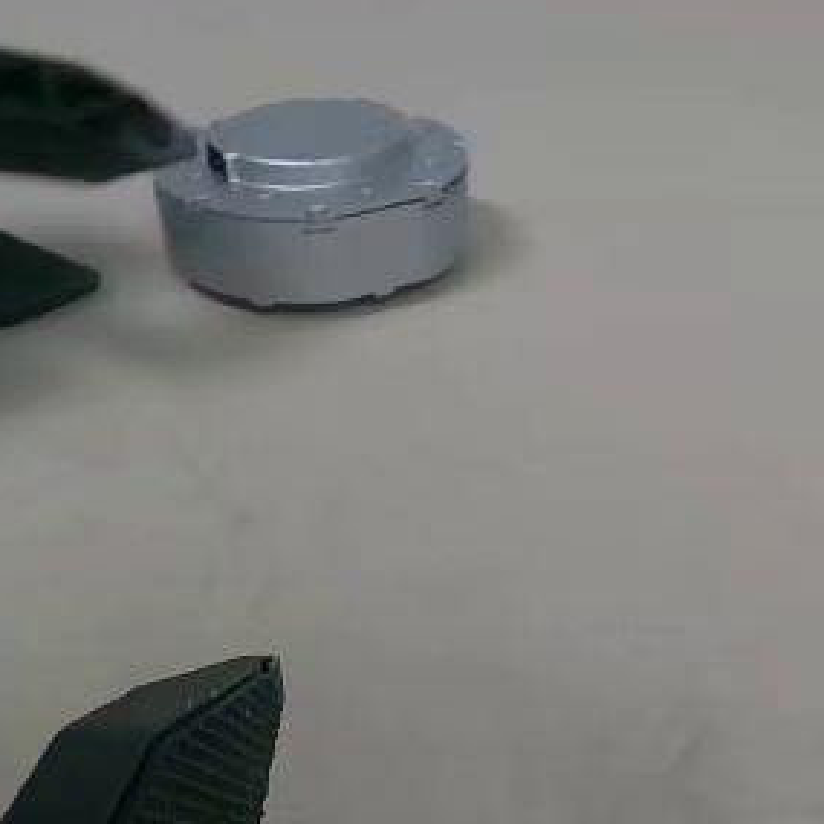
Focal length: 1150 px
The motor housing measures 0.087 m across.
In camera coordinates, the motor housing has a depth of 0.313 m.
